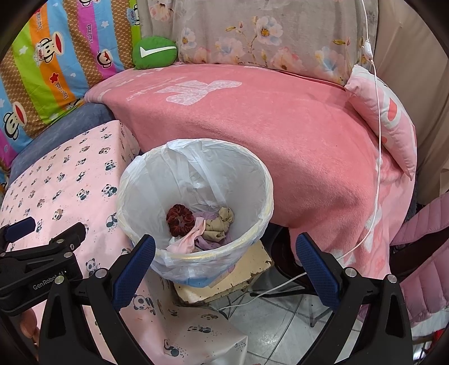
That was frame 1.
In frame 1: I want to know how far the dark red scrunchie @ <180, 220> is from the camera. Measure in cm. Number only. 40.9
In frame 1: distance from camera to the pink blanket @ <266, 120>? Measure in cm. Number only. 34.4
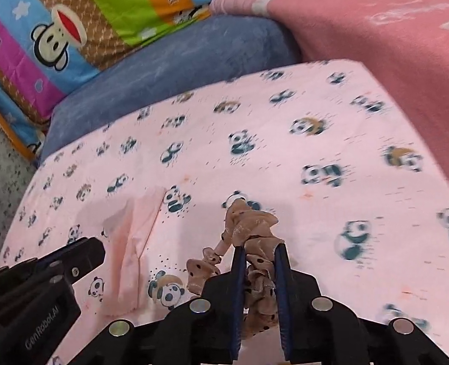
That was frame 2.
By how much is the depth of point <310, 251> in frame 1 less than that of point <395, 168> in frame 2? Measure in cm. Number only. 9.5
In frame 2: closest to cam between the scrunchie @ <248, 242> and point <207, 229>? scrunchie @ <248, 242>
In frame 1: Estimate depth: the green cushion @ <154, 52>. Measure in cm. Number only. 86.8
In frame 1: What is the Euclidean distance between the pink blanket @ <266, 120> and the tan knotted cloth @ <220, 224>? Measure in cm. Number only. 25.9
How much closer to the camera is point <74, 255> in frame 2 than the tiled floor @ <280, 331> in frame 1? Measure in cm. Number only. 49.6
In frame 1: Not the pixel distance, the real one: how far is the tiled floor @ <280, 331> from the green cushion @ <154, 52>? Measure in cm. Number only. 186.9
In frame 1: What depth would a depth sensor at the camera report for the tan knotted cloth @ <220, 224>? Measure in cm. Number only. 40.9
